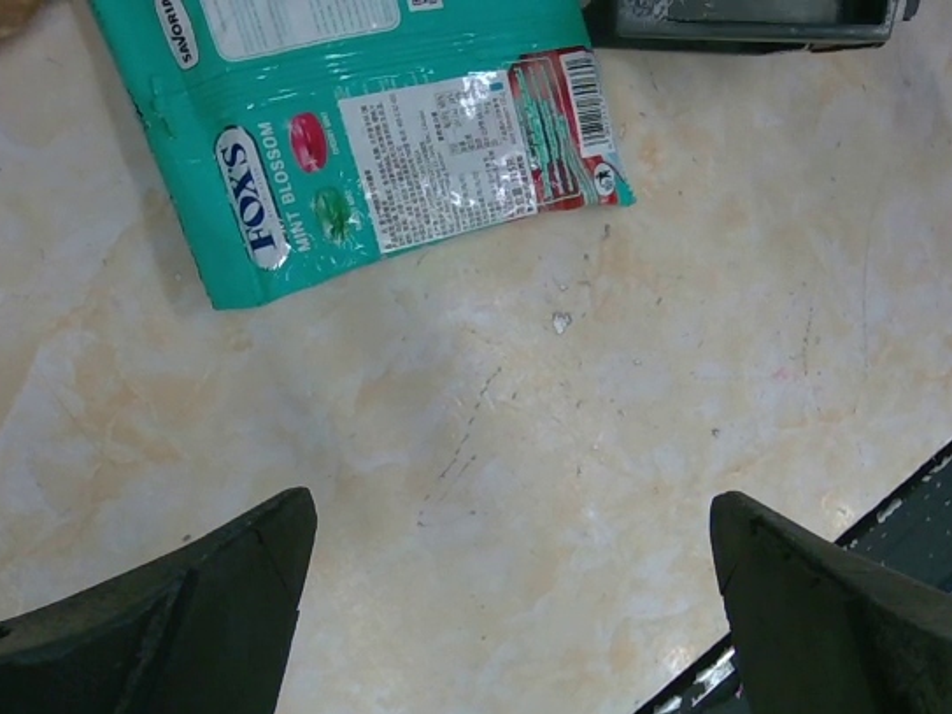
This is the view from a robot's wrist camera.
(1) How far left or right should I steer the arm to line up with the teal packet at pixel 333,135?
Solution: Close to 5.8 cm to the left.
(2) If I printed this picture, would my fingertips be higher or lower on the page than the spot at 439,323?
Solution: In the picture, the fingertips appear lower than the spot at 439,323.
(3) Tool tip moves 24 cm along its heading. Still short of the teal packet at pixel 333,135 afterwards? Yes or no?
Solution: No
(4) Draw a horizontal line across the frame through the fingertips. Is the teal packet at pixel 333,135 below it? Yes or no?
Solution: No.
